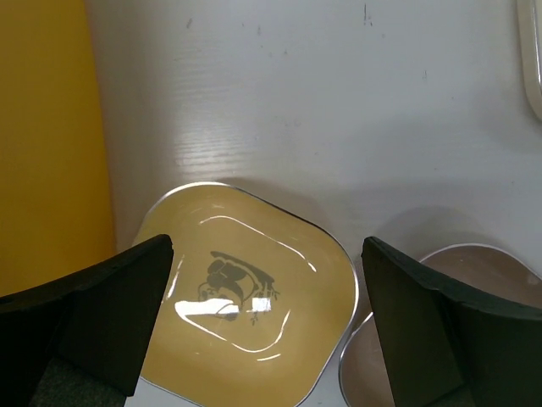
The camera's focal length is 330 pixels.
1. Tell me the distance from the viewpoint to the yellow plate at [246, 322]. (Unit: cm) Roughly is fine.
24 cm.
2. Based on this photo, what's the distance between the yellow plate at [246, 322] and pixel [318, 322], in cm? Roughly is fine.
5 cm.
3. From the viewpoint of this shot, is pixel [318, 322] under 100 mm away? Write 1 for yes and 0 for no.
0
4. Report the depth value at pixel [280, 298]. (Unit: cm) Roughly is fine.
24 cm.
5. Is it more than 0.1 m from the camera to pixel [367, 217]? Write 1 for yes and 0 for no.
1
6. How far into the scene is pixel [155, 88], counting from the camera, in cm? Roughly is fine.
22 cm.
